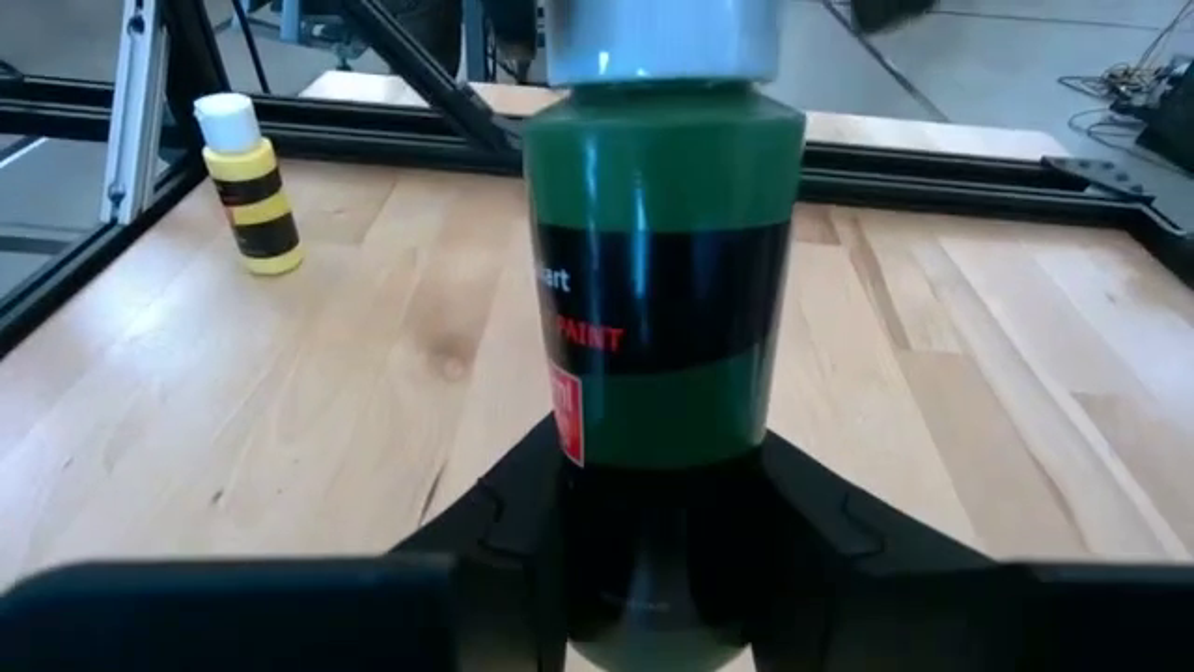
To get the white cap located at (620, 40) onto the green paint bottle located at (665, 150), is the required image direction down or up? down
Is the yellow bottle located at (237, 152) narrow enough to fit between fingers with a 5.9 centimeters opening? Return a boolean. true
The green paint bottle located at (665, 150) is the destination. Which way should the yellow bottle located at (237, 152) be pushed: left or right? right
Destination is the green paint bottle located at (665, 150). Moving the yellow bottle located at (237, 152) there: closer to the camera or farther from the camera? closer
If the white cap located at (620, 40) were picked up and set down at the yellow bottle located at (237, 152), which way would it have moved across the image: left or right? left
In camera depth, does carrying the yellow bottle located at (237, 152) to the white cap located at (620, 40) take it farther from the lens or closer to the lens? closer
